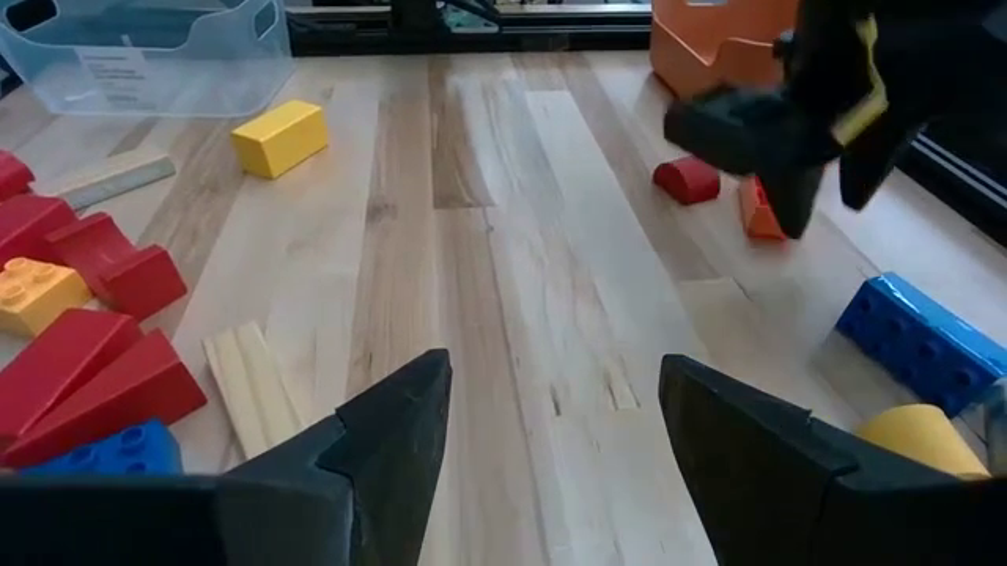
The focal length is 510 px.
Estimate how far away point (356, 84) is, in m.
0.480
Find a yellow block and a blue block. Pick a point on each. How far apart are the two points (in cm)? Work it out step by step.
Yellow block: pixel (285, 135), depth ≈ 35.2 cm
Blue block: pixel (935, 352), depth ≈ 22.4 cm
Gap across the image ≈ 36.8 cm
Depth gap = 35.2 − 22.4 = 12.8 cm
Distance = √(gap across the image² + depth gap²) = √(36.8² + 12.8²) = 39.0 cm
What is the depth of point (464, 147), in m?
0.397
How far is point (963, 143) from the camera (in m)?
0.412
